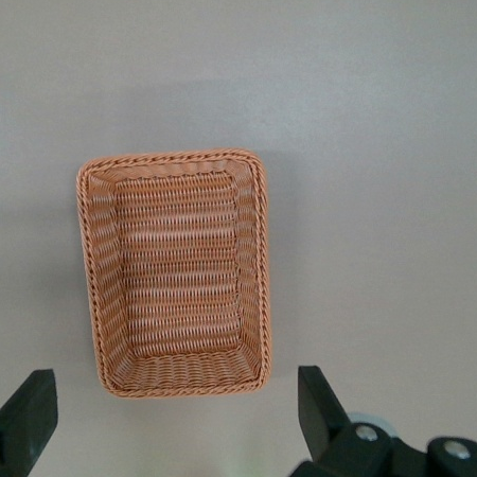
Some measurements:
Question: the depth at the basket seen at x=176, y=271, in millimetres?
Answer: Looks like 602 millimetres.

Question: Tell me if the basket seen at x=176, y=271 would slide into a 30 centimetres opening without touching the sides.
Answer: Yes

